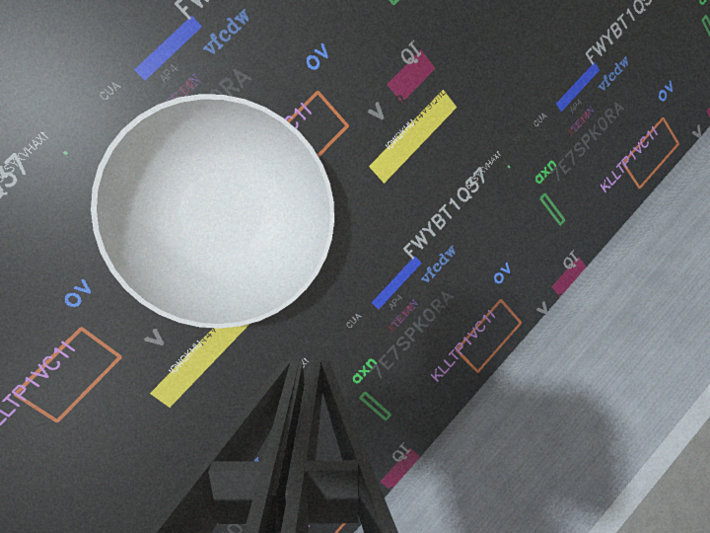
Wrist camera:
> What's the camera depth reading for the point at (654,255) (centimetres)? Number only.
40.9
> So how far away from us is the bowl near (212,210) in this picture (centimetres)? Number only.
33.0
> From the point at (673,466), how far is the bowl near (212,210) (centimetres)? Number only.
230.0
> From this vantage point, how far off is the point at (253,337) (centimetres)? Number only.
35.7
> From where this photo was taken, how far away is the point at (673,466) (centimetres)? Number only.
187.4
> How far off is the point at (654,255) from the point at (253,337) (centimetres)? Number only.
36.8
